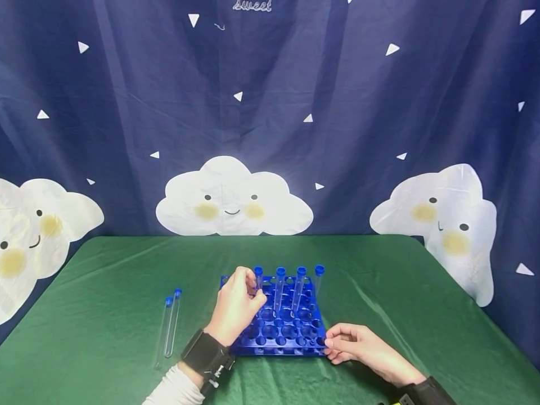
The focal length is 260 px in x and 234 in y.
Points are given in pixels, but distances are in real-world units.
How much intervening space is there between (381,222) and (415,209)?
0.10 m

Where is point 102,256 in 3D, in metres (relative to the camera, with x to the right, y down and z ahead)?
(-0.470, 0.168, 0.696)

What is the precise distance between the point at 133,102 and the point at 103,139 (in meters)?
0.13

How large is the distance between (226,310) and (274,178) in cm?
41.0

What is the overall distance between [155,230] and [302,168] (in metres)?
0.48

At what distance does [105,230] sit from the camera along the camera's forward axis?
761 mm

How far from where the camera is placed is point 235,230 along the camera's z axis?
803 millimetres

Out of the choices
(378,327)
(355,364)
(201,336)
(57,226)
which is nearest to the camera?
(201,336)

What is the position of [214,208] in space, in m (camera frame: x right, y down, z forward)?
(-0.163, 0.021, 0.758)

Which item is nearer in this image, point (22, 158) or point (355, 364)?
point (355, 364)

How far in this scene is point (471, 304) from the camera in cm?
63.1

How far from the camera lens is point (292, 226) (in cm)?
81.0

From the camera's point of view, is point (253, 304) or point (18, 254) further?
point (18, 254)

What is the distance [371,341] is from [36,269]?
741mm

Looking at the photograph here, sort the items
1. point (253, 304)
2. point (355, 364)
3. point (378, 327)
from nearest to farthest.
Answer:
point (253, 304) < point (355, 364) < point (378, 327)

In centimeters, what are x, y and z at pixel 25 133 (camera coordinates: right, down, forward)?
(-56.8, -17.8, 55.8)

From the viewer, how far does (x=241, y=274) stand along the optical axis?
0.46m

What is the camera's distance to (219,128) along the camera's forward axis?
627 millimetres

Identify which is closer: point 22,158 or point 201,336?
point 201,336

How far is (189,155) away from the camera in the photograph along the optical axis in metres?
0.66

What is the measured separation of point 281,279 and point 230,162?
1.176ft

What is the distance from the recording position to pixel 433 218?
79.8cm

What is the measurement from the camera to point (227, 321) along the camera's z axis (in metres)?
0.41
